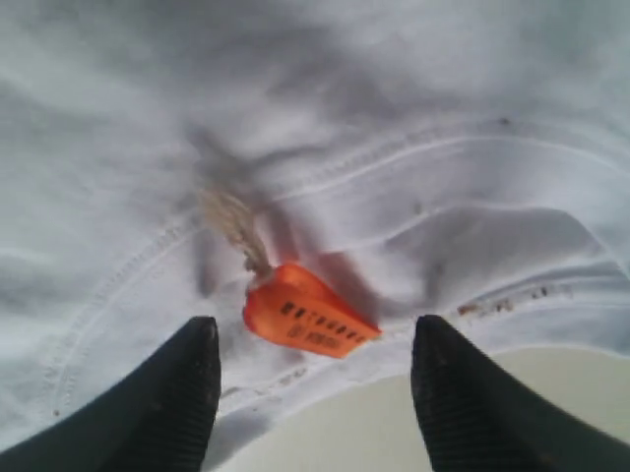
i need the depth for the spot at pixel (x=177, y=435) The spot at pixel (x=177, y=435) sits about 8.7 centimeters away.
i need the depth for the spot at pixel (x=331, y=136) The spot at pixel (x=331, y=136) sits about 9.7 centimeters away.
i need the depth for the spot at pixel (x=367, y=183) The spot at pixel (x=367, y=183) sits about 10.6 centimeters away.
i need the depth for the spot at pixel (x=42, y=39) The spot at pixel (x=42, y=39) sits about 7.6 centimeters away.
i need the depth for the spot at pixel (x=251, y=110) The spot at pixel (x=251, y=110) sits about 9.0 centimeters away.
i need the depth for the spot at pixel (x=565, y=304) The spot at pixel (x=565, y=304) sits about 14.3 centimeters away.
